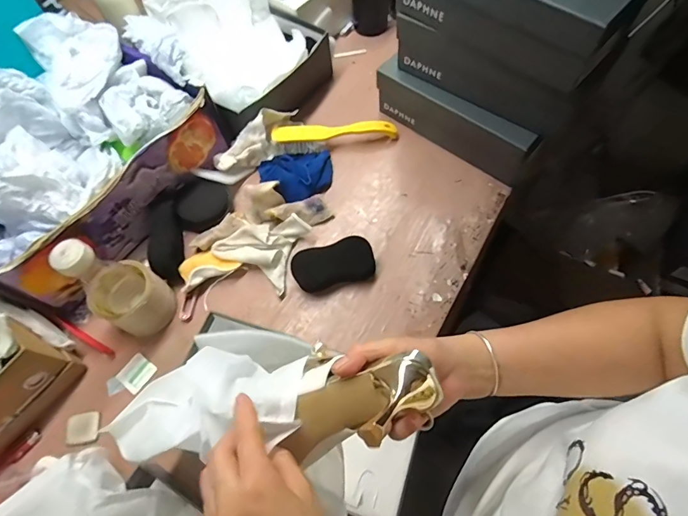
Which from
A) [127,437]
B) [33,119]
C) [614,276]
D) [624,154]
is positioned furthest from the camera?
[624,154]

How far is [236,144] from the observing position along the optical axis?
27.25 inches

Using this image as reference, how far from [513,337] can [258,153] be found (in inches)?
20.99

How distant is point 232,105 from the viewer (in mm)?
672

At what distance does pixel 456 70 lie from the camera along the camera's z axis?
0.605 metres

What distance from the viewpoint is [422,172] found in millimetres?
707

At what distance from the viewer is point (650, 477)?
214 mm

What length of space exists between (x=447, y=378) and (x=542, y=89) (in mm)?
422

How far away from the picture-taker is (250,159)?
71.3cm

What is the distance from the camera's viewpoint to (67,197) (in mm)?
580

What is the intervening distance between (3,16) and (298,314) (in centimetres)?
62.1

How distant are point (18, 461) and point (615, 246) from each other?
46.54 inches

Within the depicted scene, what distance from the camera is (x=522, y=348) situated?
358mm

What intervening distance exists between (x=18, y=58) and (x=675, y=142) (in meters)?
1.380

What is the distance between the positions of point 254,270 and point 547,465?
0.472 m

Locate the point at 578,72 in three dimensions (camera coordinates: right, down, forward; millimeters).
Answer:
(281, -221, 459)

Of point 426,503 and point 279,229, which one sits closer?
point 426,503

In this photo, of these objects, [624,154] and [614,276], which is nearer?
[614,276]

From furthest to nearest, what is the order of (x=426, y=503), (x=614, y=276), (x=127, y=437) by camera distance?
(x=614, y=276), (x=426, y=503), (x=127, y=437)

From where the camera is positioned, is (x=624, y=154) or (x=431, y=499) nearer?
(x=431, y=499)

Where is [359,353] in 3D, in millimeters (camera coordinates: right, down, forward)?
(14, 79, 327)

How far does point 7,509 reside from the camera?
0.411 meters

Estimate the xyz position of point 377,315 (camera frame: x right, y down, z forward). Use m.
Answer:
(0.052, 0.086, 0.589)
